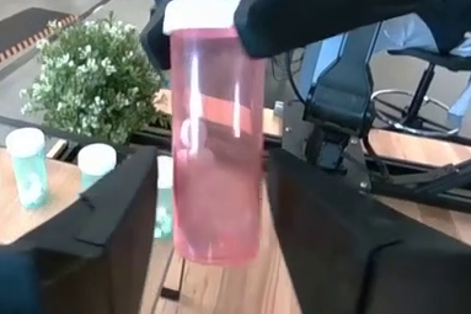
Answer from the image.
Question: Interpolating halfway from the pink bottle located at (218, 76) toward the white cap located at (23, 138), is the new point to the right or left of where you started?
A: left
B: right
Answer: A

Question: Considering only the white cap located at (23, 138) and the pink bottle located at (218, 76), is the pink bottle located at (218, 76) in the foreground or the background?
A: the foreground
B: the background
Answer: A

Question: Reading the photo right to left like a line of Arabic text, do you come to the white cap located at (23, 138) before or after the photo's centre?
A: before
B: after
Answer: B

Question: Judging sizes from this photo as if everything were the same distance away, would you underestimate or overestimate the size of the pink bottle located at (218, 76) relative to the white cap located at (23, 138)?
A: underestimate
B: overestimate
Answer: B

